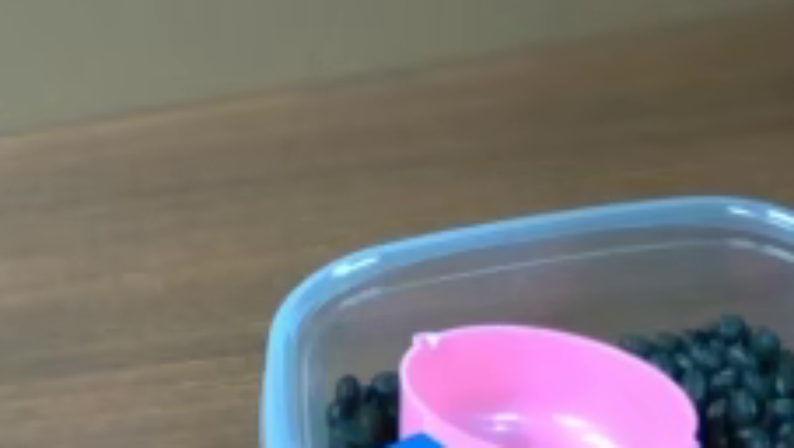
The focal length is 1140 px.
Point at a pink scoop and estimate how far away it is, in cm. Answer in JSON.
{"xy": [564, 418], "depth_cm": 30.3}
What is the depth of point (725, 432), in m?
0.29
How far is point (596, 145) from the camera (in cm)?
51.9
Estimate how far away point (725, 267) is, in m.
0.33
